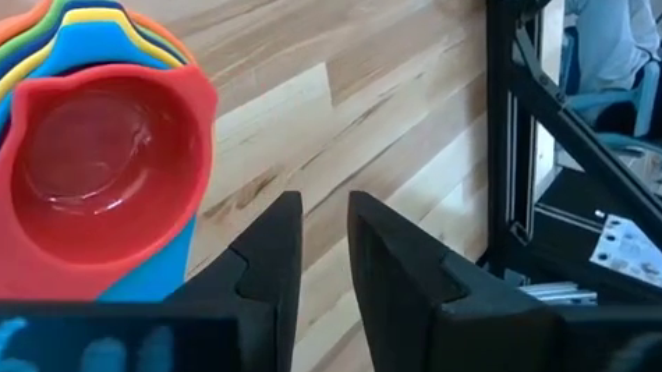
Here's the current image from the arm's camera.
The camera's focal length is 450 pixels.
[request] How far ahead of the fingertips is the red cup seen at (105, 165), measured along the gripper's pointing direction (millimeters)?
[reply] 36 mm
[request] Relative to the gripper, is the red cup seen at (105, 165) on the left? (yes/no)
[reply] Yes
